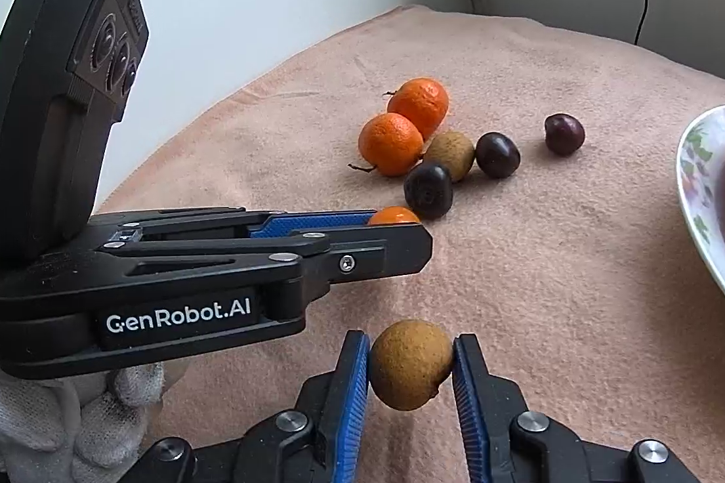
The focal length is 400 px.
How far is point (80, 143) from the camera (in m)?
0.084
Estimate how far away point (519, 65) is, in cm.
28.9
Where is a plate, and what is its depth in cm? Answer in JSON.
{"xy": [706, 221], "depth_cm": 13.4}
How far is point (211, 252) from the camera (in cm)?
9.3
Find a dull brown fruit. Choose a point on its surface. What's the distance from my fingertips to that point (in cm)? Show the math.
Where the fingertips would meet: at (409, 353), depth ≈ 12.9 cm
Dull brown fruit: at (410, 363), depth ≈ 10.4 cm
Ahead = object depth - fingertip depth = 10.4 - 12.9 = -2.5 cm
Right of the fingertips ≈ 0.0 cm
Down from the fingertips ≈ -0.4 cm
Distance = √(ahead² + right² + down²) = √((-2.5)² + 0.0² + (-0.4)²) = 2.5 cm
